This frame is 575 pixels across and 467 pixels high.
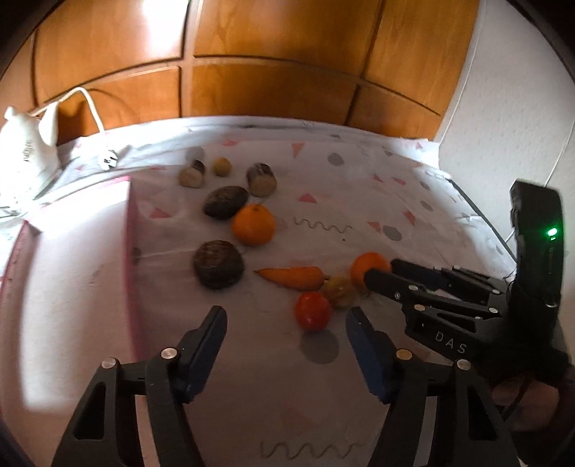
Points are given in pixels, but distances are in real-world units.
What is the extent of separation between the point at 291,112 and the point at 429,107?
452 mm

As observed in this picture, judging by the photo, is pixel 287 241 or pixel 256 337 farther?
pixel 287 241

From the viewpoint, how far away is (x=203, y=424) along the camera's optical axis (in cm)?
10.1

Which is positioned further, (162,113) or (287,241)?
(162,113)

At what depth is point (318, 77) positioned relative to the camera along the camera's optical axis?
1.211 feet

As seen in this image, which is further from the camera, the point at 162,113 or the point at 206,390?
the point at 162,113

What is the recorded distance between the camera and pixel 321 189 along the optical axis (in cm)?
30.2

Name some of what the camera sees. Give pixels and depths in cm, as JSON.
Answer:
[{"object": "small yellow ball", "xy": [221, 167], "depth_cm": 27.6}, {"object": "red tomato", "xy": [313, 311], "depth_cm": 15.5}, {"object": "pink-rimmed tray", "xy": [127, 250], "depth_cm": 15.0}, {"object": "carrot", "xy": [293, 277], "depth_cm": 18.4}, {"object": "small yellowish fruit", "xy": [340, 287], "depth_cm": 17.3}]

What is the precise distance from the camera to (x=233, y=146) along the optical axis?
0.298 metres

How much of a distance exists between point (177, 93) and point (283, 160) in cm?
27.1

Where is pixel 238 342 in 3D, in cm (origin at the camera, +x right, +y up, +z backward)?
(-3.4, -6.7, -14.7)

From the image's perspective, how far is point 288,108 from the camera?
0.416 meters

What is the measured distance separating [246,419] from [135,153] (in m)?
0.412

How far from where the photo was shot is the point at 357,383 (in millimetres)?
137

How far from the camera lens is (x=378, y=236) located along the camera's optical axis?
257mm

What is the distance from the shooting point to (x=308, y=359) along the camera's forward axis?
0.482 ft

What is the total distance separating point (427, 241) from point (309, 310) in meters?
0.231

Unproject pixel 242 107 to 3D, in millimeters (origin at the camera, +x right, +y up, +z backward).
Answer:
(-89, 296, -386)
